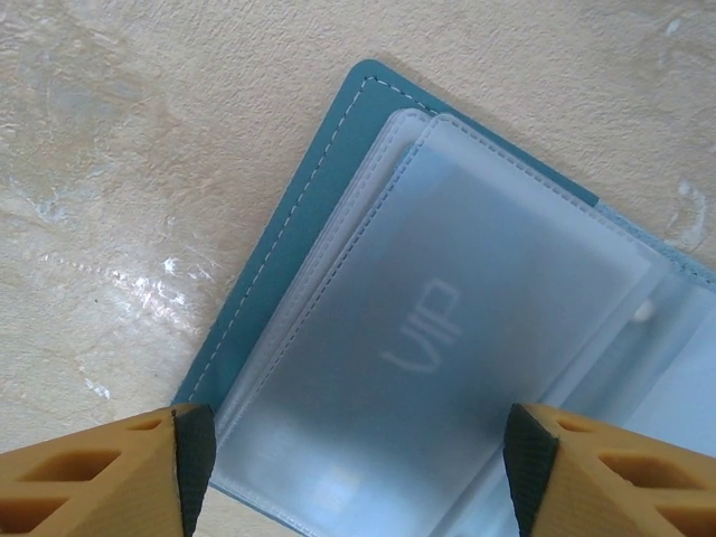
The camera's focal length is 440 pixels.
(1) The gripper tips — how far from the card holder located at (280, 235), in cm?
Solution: roughly 4 cm
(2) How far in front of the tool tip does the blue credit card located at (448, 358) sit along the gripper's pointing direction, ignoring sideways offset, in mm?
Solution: It's 8 mm.
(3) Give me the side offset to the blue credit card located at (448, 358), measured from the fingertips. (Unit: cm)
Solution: 2 cm to the right, approximately.
